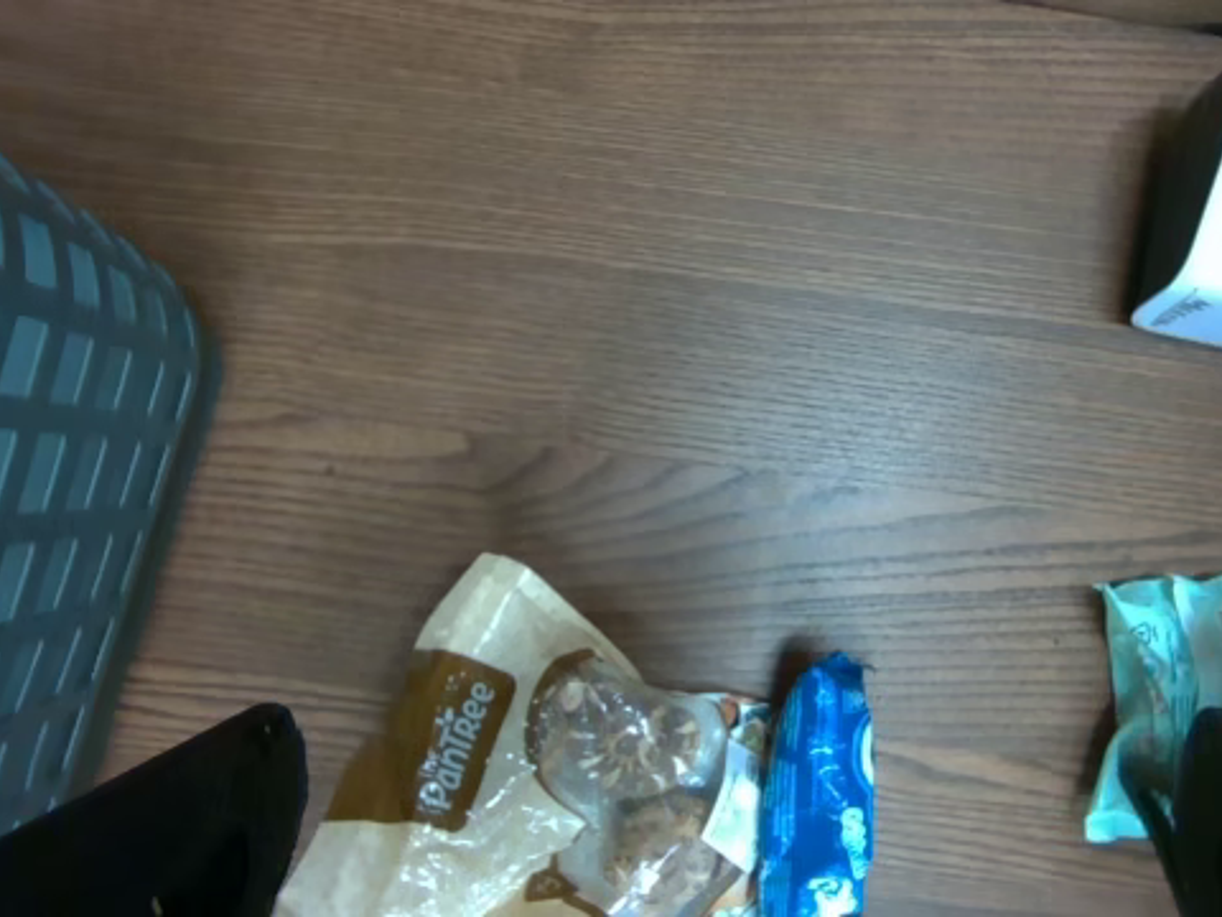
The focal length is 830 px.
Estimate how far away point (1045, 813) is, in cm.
39.7
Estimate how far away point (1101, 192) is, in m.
0.417
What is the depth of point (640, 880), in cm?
34.1
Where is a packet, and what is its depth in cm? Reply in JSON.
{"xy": [548, 798], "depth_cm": 34.8}
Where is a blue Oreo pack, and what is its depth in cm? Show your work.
Pixel: (818, 785)
Opposite edges: (767, 785), (871, 785)
Size in the image = 871 − 767 = 104 px
Physical size ≈ 4.4 cm
Distance = focal length × physical size / size in the image = 830 × 4.4 / 104 = 35.1 cm
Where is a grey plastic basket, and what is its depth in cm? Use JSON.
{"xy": [59, 352], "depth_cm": 26.9}
